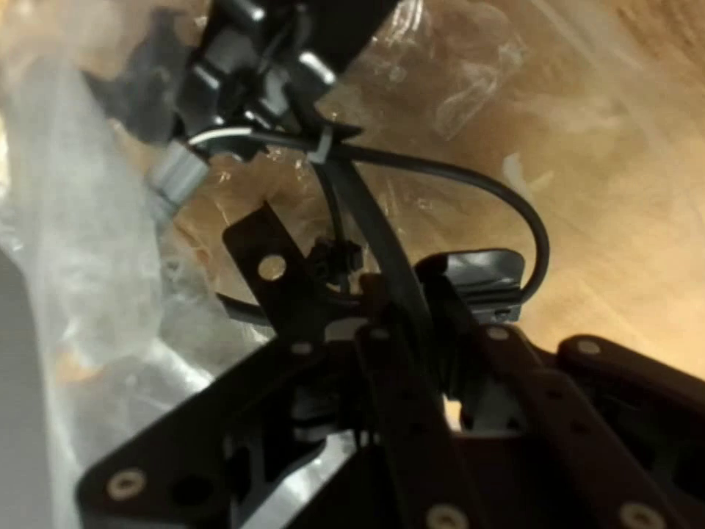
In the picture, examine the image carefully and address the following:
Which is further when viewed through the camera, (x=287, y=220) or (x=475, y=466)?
(x=287, y=220)

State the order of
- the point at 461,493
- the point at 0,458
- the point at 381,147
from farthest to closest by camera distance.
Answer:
the point at 0,458 > the point at 381,147 > the point at 461,493

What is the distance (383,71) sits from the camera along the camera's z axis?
6.56 inches

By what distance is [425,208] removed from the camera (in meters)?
0.204

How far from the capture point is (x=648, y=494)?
7.5 cm

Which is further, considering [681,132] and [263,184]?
[263,184]

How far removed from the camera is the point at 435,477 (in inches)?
2.97

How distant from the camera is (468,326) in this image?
0.138 metres

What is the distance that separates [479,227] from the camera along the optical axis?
20.6 cm

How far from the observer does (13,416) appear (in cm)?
42.1

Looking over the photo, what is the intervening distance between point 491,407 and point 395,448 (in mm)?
41

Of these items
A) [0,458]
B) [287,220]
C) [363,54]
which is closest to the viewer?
[363,54]

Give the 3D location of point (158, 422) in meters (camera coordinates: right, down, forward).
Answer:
(-0.034, 0.028, 0.093)

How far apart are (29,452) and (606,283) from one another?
460 mm

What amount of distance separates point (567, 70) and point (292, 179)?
3.79 inches

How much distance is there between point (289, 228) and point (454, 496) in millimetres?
154

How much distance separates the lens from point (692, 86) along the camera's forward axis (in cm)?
15.7

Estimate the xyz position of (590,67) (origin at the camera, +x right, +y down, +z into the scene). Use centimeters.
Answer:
(6.6, -5.5, 15.7)

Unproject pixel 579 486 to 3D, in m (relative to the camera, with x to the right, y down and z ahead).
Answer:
(0.031, 0.030, 0.076)

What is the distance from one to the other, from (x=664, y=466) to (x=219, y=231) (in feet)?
0.556

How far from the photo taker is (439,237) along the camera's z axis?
0.212 metres

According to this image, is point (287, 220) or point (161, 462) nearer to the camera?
point (161, 462)
